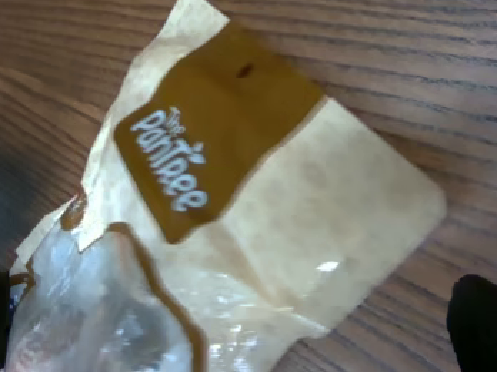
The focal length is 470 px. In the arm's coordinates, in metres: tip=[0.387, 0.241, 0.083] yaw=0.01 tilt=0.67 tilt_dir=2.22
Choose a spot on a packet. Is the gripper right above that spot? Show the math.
Packet: at (260, 210)
Going straight down, the gripper lands at: (314, 249)
Offset right in the picture ≈ -0.018 m
Offset up in the picture ≈ 0.012 m
Picture right, in the arm's axes = (cos(yaw), sin(yaw)) = (cos(0.01), sin(0.01)) = (1.000, 0.010)
Picture up, in the arm's axes = (-sin(yaw), cos(yaw)) = (-0.010, 1.000)
Move = offset right × picture right + offset up × picture up = -0.018 × (1.000, 0.010) + 0.012 × (-0.010, 1.000) = (-0.018, 0.012) m
New position = tip + move = (0.387, 0.241) + (-0.018, 0.012) = (0.369, 0.253) m
Distance to move = √((-0.018)² + 0.012²) = 0.022 m
Lined up (within 0.02 m)? 0.022 ≥ 0.02, so no
